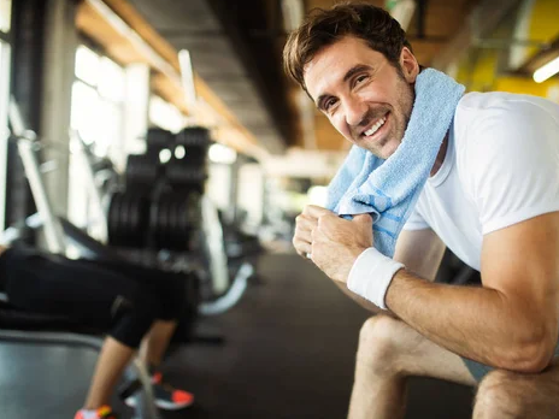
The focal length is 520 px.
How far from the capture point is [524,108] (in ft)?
2.26

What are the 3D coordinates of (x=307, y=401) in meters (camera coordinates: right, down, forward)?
(0.10, 0.65, 1.76)

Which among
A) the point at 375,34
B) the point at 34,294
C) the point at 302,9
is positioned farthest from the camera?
the point at 302,9

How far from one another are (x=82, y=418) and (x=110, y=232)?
1.70 metres

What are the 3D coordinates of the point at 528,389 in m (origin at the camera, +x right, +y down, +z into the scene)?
(0.29, 0.21, 0.60)

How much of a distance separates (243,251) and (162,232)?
148 cm

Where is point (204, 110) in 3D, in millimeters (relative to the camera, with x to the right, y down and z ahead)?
(-1222, -1614, 8583)

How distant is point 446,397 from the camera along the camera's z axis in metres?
1.84

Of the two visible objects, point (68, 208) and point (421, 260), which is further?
point (68, 208)

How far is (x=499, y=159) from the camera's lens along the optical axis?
657mm

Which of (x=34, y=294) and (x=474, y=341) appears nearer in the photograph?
(x=474, y=341)

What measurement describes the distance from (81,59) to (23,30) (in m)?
0.75

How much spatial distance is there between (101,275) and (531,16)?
3.88 m

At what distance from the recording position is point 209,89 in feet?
22.1

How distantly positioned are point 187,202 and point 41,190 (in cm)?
77

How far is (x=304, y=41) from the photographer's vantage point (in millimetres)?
909

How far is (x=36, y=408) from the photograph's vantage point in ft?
5.20

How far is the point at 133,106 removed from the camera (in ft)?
21.8

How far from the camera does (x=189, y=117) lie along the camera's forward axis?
998 cm

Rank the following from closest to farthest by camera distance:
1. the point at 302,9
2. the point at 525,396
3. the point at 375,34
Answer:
1. the point at 525,396
2. the point at 375,34
3. the point at 302,9

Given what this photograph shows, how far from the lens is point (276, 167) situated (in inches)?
613

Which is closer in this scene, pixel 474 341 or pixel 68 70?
pixel 474 341

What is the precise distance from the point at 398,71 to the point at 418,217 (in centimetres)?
28
